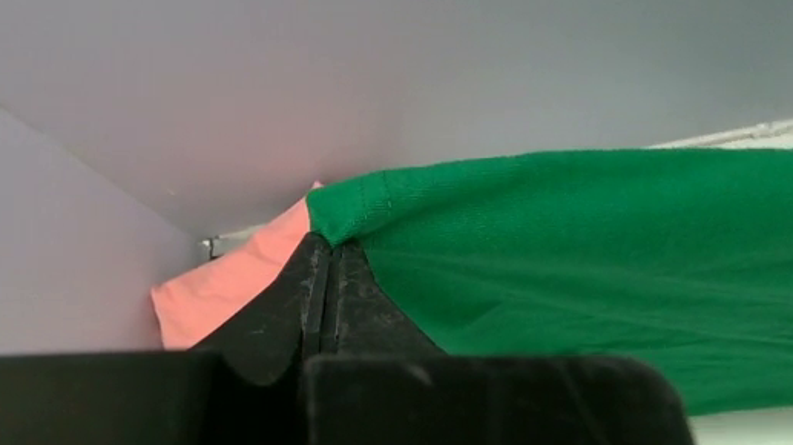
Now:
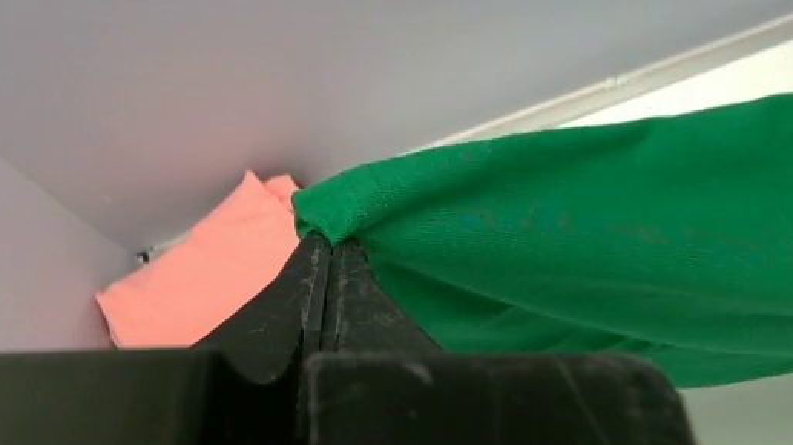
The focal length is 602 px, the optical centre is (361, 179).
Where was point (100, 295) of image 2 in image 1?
[155, 291]
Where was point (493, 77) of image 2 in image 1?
[611, 111]
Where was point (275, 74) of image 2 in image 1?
[351, 91]
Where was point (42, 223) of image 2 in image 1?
[103, 214]
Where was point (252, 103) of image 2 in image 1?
[324, 117]
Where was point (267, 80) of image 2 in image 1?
[342, 96]
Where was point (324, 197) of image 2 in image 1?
moved
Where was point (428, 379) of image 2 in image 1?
on the gripper
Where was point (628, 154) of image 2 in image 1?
moved
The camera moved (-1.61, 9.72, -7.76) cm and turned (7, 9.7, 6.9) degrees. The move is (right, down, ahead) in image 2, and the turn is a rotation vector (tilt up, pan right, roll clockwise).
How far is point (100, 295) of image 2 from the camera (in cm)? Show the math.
Same point in image 1: (155, 291)
Lens distortion: small
Without the rotation = (155, 291) rotated by (-7, -9.7, -6.9) degrees = (45, 415)
Disparity in y = 415 - 295 = 120 px
Pixels from centre = 415 - 179 = 236 px
Depth = (focal length * move down - pixels from centre * move ahead) / disparity = (602 * 9.72 - 236 * (-7.76)) / 120 = (5851.44 - (-1831.36)) / 120 = 7682.8 / 120 = 64.0 cm
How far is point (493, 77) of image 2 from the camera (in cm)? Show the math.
Same point in image 1: (611, 111)
Lens distortion: small
Without the rotation = (611, 111) rotated by (-7, -9.7, -6.9) degrees = (492, 165)
Disparity in y = 165 - 77 = 88 px
Pixels from centre = 165 - 179 = -14 px
Depth = (focal length * move down - pixels from centre * move ahead) / disparity = (602 * 9.72 - (-14) * (-7.76)) / 88 = (5851.44 - 108.64) / 88 = 5742.8 / 88 = 65.3 cm
